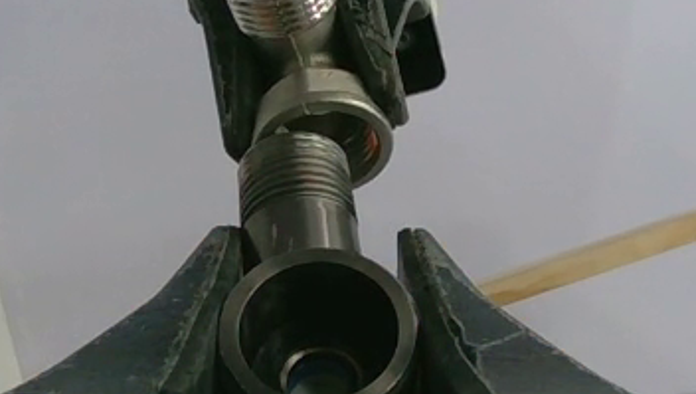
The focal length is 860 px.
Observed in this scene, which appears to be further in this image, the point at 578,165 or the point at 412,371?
the point at 578,165

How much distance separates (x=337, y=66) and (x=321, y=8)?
0.46 inches

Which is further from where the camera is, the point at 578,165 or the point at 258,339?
the point at 578,165

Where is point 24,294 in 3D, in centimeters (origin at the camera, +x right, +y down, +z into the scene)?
(-29.9, 8.9, 79.1)

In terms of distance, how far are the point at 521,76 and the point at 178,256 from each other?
14.34 inches

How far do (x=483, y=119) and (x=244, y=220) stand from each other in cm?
68.4

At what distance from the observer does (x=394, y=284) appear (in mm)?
118

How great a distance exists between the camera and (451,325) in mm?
98

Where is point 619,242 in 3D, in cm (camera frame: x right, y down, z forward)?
(17.1, 2.8, 54.5)

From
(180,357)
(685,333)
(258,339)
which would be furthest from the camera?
(685,333)

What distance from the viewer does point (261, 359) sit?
0.123 meters

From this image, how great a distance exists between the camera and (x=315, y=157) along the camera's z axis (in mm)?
146

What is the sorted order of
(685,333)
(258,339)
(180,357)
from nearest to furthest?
1. (180,357)
2. (258,339)
3. (685,333)

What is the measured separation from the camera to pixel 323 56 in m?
0.157

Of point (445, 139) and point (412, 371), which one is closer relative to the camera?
point (412, 371)

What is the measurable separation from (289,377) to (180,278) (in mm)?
21

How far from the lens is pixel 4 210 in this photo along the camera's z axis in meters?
0.797

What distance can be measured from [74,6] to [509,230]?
0.468 meters

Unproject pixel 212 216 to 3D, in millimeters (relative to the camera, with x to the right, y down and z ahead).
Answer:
(-126, 18, 799)

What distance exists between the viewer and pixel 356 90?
0.500 ft

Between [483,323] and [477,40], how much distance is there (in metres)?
0.743

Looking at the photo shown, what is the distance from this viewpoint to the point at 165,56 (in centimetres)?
81.2

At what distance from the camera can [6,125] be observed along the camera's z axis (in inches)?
31.66
